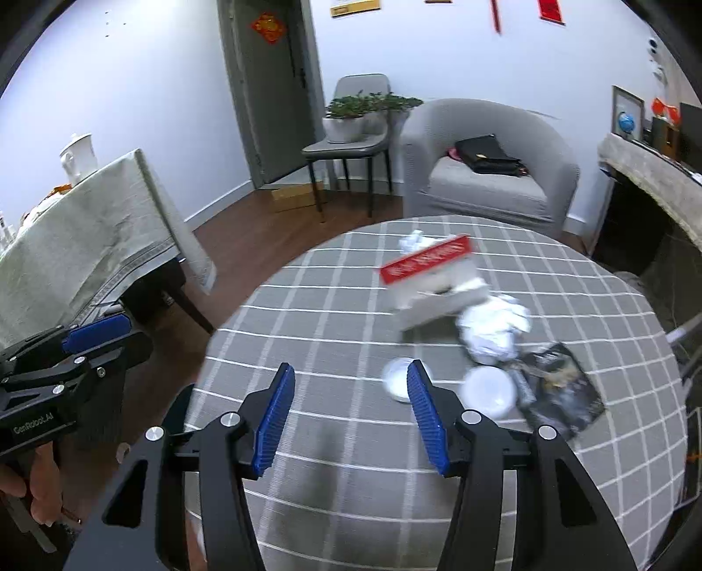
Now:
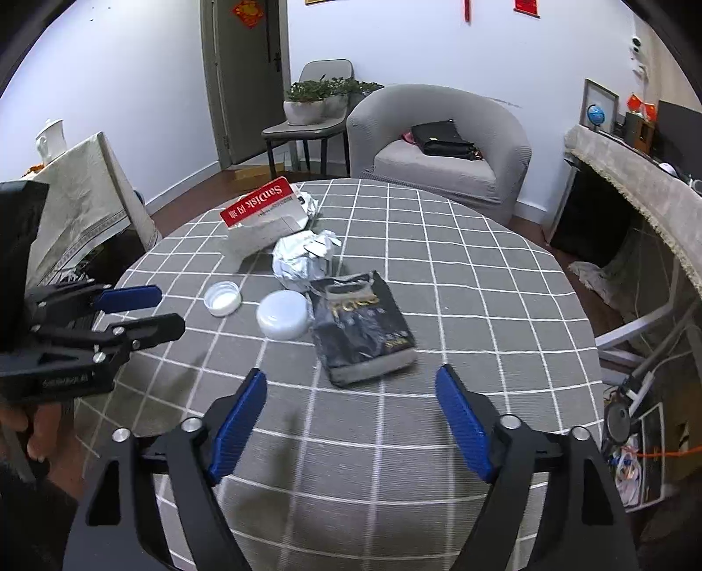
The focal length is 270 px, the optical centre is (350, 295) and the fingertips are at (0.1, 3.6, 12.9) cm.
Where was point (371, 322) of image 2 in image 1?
[579, 395]
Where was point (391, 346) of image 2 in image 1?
[594, 414]
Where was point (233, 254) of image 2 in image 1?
[404, 322]
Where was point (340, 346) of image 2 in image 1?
[563, 422]
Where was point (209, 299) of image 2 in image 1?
[390, 382]
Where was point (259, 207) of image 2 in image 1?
[430, 266]
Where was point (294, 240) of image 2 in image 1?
[489, 310]
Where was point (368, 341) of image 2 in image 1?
[580, 413]
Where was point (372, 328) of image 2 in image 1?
[580, 400]
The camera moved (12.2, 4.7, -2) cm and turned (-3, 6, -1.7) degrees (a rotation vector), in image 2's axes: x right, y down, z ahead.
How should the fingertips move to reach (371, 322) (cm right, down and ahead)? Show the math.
Same point in image 1: (579, 395)
Lens distortion: too large to triangulate
Depth by eye ≈ 15.7 cm
Right of the camera = (x − centre x) × depth / focal length = (371 − 350) × 15.7 / 270 = 1.2 cm
Down from the camera = (y − centre y) × depth / focal length = (322 − 295) × 15.7 / 270 = 1.6 cm
Offset = (right, down, depth) − fingertips = (1.2, 1.6, 15.7) − (0.1, 3.6, 12.9) = (1.1, -2.0, 2.8) cm
Would the fingertips close on that exact spot? no
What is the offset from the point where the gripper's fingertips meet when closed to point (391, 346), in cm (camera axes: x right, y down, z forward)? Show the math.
Same point in image 1: (594, 414)
Lens distortion: too large to triangulate
Depth by eye ≈ 14.7 cm
Right of the camera = (x − centre x) × depth / focal length = (391 − 350) × 14.7 / 270 = 2.2 cm
Down from the camera = (y − centre y) × depth / focal length = (346 − 295) × 14.7 / 270 = 2.8 cm
Offset = (right, down, depth) − fingertips = (2.2, 2.8, 14.7) − (0.1, 3.6, 12.9) = (2.1, -0.8, 1.8) cm
Would the fingertips close on that exact spot? no
